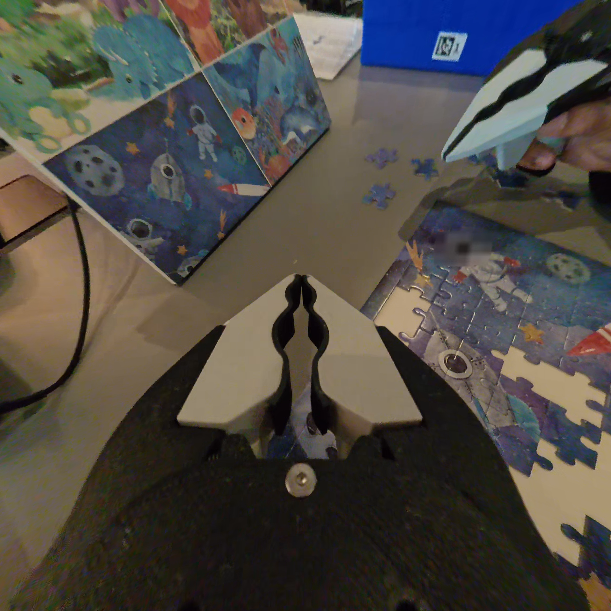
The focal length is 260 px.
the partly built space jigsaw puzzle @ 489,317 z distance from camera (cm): 20.4
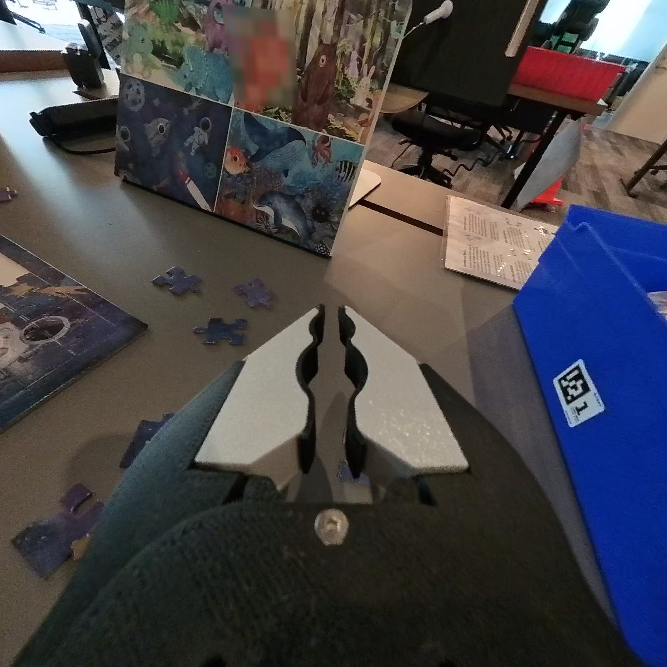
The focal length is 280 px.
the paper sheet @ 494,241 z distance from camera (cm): 38.6
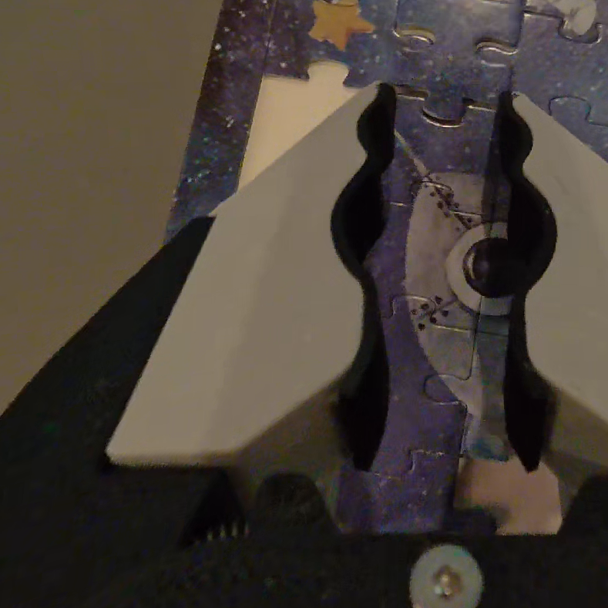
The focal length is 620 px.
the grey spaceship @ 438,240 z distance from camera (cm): 14.5
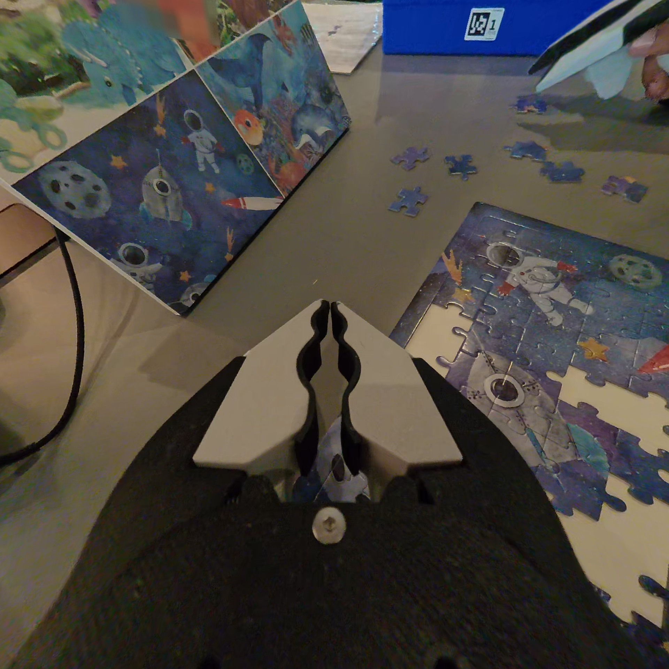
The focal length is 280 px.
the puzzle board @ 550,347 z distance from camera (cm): 18.5
